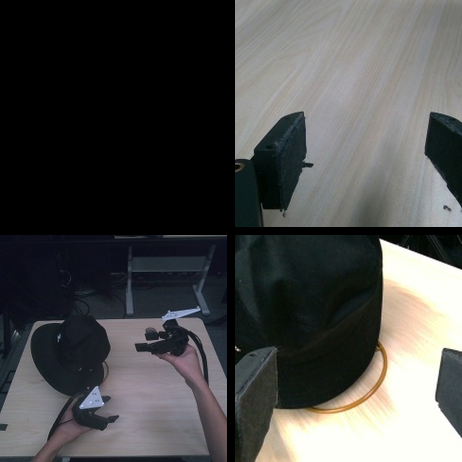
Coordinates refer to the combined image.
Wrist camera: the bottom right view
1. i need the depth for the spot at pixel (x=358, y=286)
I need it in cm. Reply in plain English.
In camera coordinates, the spot at pixel (x=358, y=286) has a depth of 22.0 cm.
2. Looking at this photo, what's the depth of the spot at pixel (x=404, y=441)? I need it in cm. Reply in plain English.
The distance between the lens and the spot at pixel (x=404, y=441) is 28.7 cm.
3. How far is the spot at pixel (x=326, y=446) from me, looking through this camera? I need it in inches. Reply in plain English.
The distance between the lens and the spot at pixel (x=326, y=446) is 11.9 in.
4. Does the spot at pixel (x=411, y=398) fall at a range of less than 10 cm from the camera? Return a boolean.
False
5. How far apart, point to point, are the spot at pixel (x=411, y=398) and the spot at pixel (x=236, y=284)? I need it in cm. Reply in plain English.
Taking depth into account, the spot at pixel (x=411, y=398) and the spot at pixel (x=236, y=284) are 24.0 cm apart.
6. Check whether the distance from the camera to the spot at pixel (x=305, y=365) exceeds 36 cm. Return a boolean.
False
